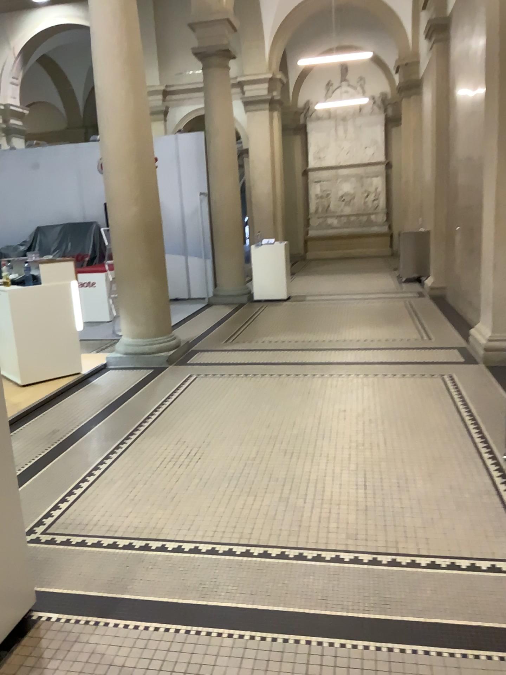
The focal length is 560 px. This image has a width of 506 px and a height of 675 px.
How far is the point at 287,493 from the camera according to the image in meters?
3.05

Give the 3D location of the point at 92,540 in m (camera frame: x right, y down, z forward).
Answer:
(-0.76, 1.00, 2.67)

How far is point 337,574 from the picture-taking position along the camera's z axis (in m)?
2.33

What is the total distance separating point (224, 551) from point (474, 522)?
119 centimetres

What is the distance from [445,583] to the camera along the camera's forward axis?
224cm

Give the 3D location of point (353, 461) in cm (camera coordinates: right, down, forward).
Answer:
(61, 79, 339)

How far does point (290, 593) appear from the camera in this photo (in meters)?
2.23

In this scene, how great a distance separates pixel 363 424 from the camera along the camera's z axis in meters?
3.96

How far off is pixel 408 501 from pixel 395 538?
0.36m

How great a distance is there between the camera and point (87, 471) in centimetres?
343

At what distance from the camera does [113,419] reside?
14.3 ft

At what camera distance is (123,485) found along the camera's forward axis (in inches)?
128

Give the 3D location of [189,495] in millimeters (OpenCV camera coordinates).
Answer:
(-340, 907, 3076)

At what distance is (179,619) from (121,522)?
82 cm

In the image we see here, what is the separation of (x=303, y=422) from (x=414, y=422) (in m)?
0.78

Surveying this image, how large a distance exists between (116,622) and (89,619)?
0.36 feet

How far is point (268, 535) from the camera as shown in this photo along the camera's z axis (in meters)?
2.65
